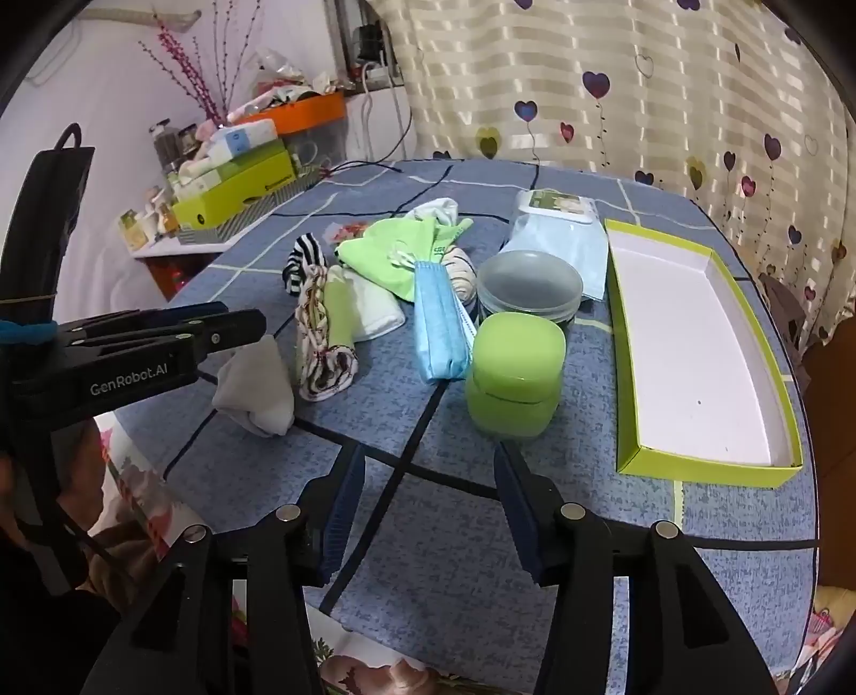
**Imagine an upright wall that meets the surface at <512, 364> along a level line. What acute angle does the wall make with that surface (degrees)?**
83°

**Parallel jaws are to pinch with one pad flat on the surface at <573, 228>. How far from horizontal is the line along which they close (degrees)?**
56°

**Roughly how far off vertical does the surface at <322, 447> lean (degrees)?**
90°

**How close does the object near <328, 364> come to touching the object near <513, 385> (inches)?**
3.0 inches

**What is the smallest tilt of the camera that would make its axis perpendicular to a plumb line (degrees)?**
46°

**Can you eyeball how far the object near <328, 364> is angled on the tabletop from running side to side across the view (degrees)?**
84°

